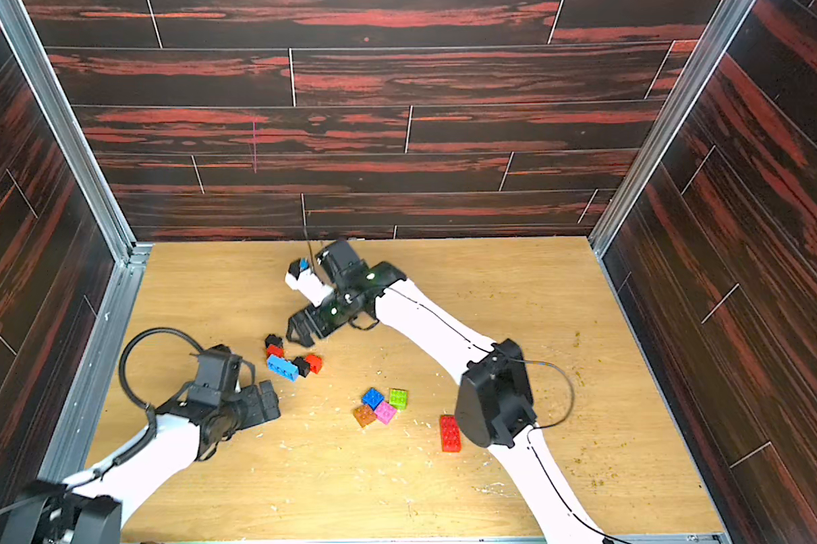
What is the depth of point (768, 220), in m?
0.764
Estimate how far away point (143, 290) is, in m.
1.163
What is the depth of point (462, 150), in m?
1.032
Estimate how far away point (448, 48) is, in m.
0.865
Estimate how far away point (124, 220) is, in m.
1.207
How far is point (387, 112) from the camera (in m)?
0.961
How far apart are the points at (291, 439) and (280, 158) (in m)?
0.574
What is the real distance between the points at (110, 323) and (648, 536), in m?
1.130
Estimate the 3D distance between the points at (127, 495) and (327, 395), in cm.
52.1
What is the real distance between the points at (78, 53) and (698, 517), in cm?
134.5
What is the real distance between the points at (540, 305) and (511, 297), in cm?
6.4
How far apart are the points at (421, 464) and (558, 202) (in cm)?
69.3
